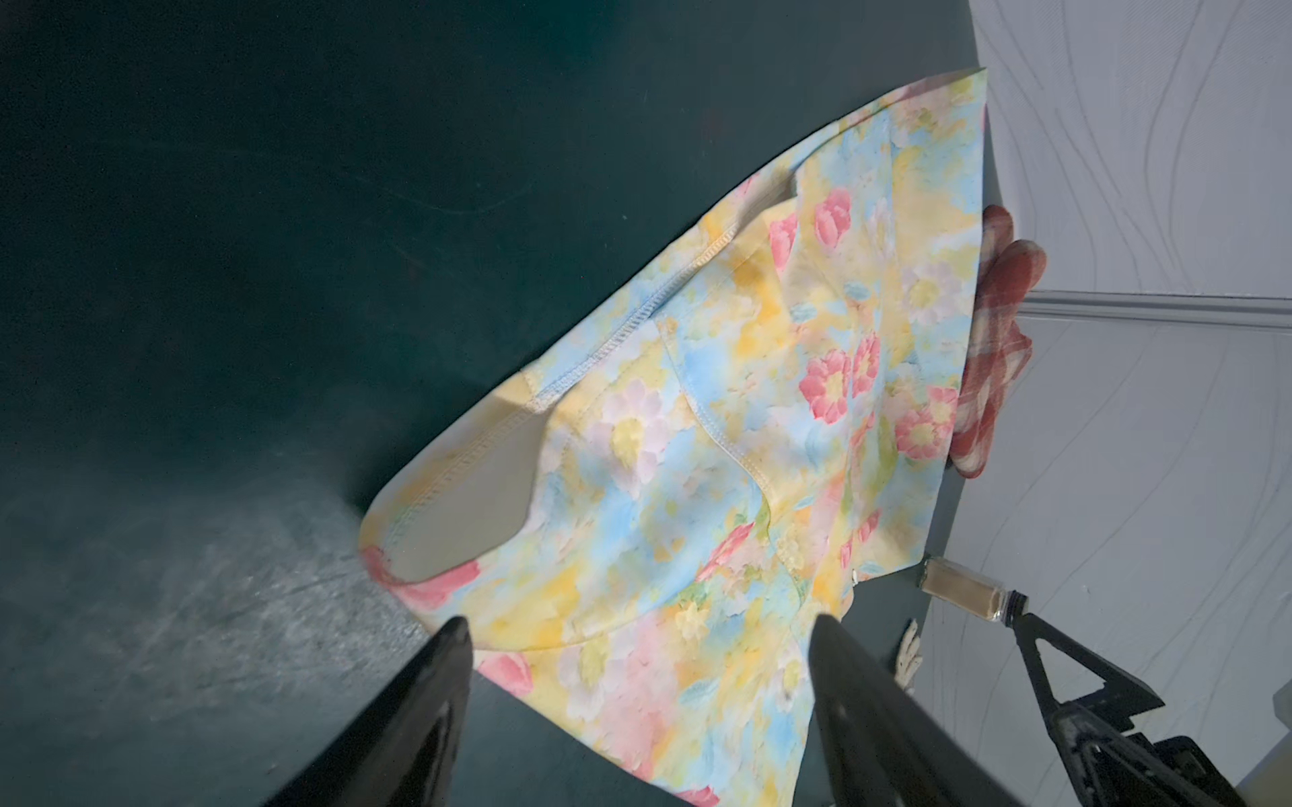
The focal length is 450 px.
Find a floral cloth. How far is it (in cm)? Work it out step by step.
Location: (747, 399)
Edge pixels: (547, 717), (875, 101)
Size in pixels = √((875 − 547)² + (717 − 101)²) = 698 px
Real size ≈ 38.2 cm
Distance = focal length × real size ÷ size in pixels = 450 × 38.2 ÷ 698 = 24.6 cm
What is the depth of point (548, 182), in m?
0.164
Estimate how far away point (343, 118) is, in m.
0.122
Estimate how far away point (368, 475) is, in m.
0.140
